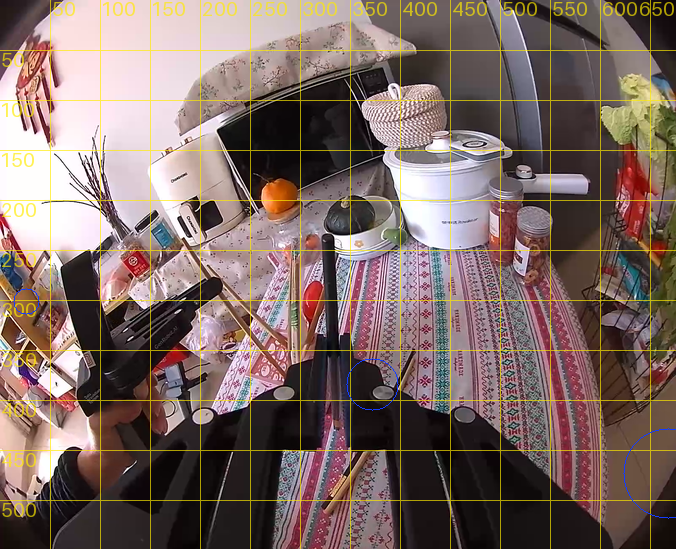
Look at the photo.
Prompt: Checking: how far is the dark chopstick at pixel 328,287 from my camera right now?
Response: 13.0 cm

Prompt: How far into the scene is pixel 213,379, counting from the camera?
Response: 83.5 cm

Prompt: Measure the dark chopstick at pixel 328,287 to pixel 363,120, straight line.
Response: 61.1 cm

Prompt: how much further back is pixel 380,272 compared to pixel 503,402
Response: 25.3 cm

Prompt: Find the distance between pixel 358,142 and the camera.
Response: 61.0 cm

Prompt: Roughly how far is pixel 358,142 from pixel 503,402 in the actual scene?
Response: 64.2 cm

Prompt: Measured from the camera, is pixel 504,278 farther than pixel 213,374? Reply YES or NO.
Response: NO

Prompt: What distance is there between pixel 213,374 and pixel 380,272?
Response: 74.4 cm

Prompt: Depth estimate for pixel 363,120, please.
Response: 57.6 cm

